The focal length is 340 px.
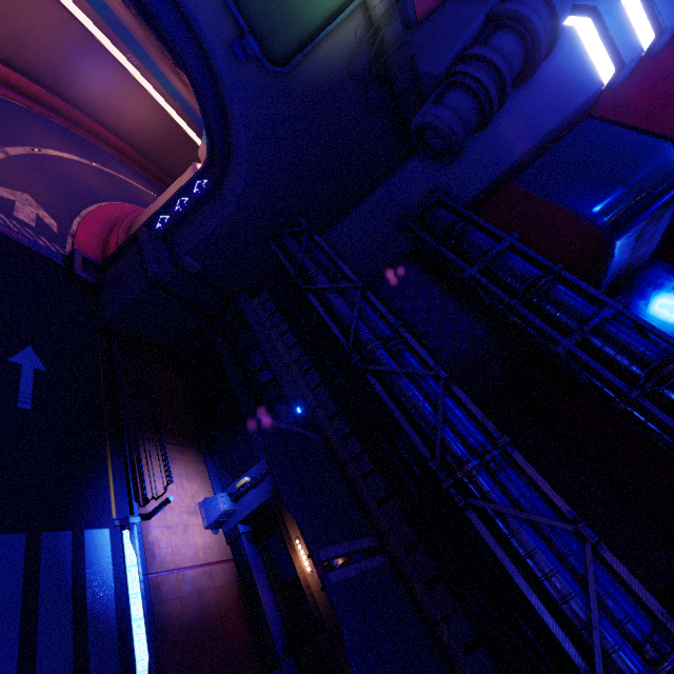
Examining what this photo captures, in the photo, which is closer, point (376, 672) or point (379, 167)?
point (376, 672)

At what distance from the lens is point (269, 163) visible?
15.3 metres

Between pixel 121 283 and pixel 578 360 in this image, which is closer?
pixel 578 360

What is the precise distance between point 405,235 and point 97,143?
3788cm

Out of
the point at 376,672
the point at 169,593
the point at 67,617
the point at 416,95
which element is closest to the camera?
the point at 376,672

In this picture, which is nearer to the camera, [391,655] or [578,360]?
[391,655]

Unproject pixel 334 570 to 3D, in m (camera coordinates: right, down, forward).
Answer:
(-0.06, 5.23, 7.56)

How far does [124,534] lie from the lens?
10.4m

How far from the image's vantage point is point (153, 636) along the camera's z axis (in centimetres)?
903

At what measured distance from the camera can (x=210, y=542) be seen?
12.6m

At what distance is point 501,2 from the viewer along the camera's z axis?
1480 cm

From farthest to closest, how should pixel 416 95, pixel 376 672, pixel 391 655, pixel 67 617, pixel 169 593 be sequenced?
pixel 416 95
pixel 169 593
pixel 67 617
pixel 391 655
pixel 376 672

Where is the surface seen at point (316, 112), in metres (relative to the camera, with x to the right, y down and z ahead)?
(-0.90, -9.90, 14.84)

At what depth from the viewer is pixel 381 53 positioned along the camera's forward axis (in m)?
14.5

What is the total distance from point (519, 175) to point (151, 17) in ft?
63.8

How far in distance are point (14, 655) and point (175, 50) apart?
2074 cm

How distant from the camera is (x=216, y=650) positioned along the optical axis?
10.1 metres

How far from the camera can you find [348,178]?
17.8 metres

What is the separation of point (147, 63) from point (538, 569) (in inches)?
1936

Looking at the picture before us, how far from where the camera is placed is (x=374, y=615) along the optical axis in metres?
7.54

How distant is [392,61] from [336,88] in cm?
273

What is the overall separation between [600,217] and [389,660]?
1945cm

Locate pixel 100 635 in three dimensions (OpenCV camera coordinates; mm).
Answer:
(-5832, 7364, 8312)
